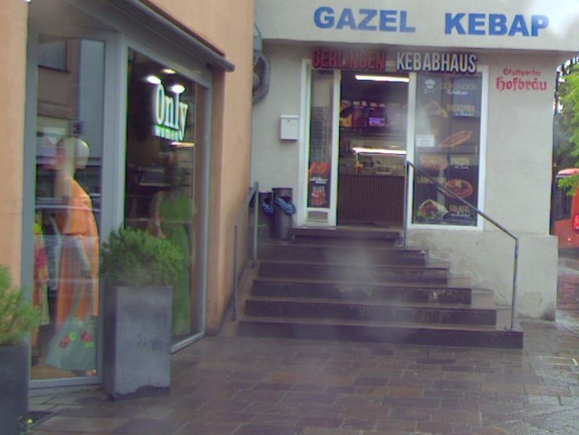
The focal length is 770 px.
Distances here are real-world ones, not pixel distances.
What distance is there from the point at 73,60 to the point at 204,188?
8.19 feet

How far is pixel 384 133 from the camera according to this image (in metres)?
16.8

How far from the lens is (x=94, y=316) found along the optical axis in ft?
20.4

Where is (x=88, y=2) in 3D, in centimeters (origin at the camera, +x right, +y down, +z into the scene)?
(-138, -146, 589)

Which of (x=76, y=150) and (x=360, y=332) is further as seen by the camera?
(x=360, y=332)

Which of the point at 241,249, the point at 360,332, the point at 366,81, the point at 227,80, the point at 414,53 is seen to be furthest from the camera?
the point at 366,81

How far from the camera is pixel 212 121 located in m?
8.38

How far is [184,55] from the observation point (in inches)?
307

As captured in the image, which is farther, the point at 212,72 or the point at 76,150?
the point at 212,72

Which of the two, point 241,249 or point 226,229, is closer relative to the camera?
point 226,229

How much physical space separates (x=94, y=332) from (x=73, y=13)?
2.29m

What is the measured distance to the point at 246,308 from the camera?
28.4 ft

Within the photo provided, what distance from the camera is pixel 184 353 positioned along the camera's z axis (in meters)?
8.07

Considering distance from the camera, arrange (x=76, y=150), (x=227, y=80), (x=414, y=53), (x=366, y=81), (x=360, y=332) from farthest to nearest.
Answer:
1. (x=366, y=81)
2. (x=414, y=53)
3. (x=227, y=80)
4. (x=360, y=332)
5. (x=76, y=150)

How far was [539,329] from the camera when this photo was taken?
9.84 m

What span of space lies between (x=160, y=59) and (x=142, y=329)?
2444 millimetres

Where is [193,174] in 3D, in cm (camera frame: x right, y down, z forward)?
(-96, -42, 841)

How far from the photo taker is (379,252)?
9.11m

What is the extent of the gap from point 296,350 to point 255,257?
1374mm

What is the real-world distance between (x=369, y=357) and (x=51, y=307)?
320 cm

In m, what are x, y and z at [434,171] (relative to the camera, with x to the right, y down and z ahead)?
(1.95, -0.60, 10.19)

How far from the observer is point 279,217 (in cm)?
1032

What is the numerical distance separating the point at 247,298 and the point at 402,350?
5.98 feet
